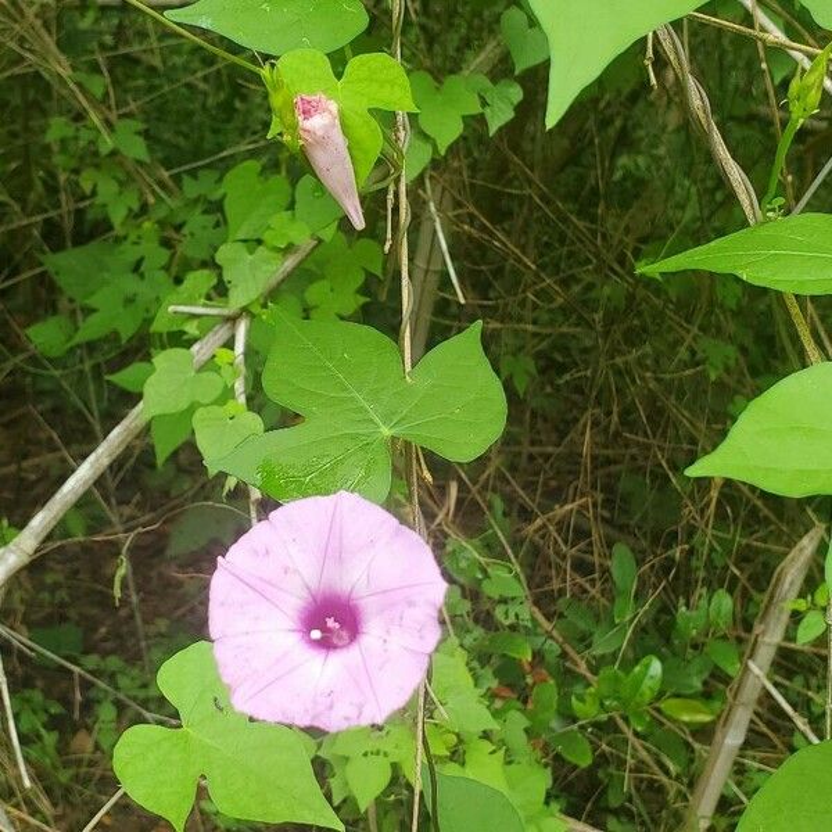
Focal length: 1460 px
From one end to the other, the green vine leaf at (366, 408) is roughly 3 in.
The distance between the lens and the green vine leaf at (366, 408) is 17 in.
